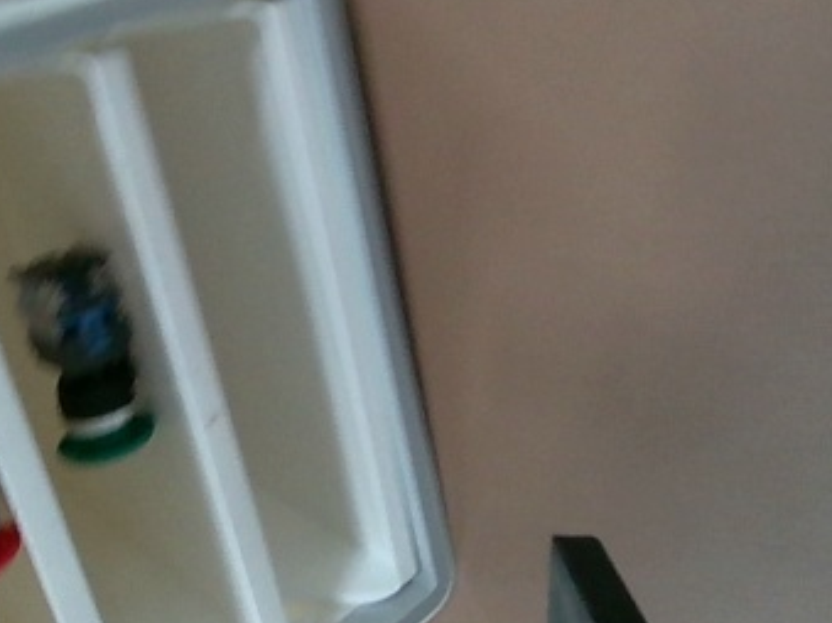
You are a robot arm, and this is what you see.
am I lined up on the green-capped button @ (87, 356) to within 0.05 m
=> No.
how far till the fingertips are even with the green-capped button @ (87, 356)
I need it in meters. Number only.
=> 0.185
